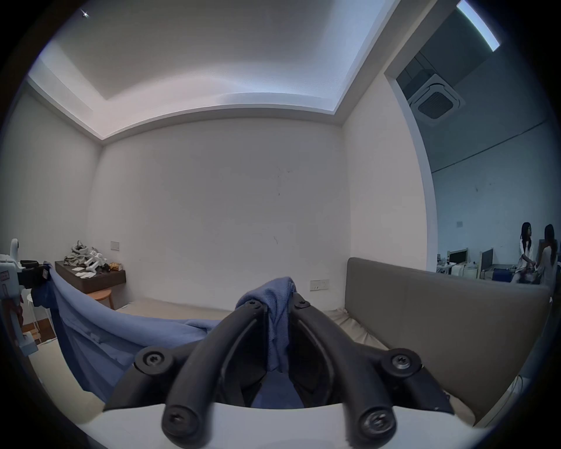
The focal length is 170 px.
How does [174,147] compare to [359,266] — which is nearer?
[359,266]

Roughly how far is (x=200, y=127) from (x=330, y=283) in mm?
2015

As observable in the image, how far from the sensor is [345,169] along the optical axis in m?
1.50

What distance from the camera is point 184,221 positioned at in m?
1.32

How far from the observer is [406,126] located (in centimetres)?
66.9

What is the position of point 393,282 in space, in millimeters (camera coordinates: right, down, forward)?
(650, 333, 778)

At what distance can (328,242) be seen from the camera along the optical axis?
142.7 cm

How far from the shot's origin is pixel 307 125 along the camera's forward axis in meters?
1.50

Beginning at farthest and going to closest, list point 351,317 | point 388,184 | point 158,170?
point 158,170, point 351,317, point 388,184

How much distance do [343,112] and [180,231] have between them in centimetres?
190.5

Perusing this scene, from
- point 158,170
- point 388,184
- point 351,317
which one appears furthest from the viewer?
point 158,170

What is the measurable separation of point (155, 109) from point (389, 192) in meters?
2.47

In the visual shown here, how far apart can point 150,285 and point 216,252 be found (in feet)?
2.72

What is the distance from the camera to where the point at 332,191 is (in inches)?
57.71

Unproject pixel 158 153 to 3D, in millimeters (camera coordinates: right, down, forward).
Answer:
(-1285, -758, 1329)

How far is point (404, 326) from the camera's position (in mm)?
604

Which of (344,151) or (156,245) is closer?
(156,245)

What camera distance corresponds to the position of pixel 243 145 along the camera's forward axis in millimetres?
1420

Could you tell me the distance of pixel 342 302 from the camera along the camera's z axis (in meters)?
1.40

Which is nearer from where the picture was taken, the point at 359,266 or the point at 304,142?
the point at 359,266

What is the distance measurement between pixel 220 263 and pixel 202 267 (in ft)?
0.56

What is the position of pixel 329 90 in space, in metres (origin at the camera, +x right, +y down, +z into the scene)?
(0.534, -1.483, 1.382)

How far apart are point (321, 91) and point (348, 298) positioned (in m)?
2.12
